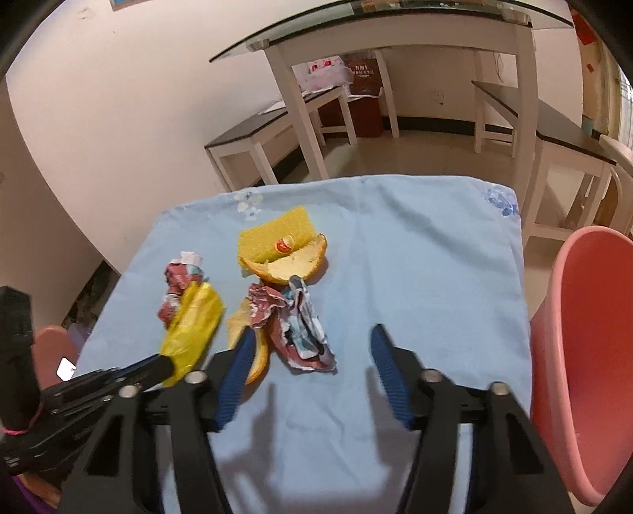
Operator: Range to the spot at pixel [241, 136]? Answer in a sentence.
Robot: The spot at pixel [241, 136] sits about 31.5in away.
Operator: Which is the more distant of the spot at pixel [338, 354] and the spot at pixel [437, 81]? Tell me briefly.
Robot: Probably the spot at pixel [437, 81].
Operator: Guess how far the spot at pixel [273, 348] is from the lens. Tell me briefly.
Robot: About 6.8in.
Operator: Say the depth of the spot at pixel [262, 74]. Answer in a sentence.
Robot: The depth is 41.6in.
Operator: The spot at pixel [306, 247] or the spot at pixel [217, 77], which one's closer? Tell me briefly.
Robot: Closer: the spot at pixel [306, 247]
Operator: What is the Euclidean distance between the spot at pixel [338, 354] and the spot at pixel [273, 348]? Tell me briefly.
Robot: Looks like 1.9in.
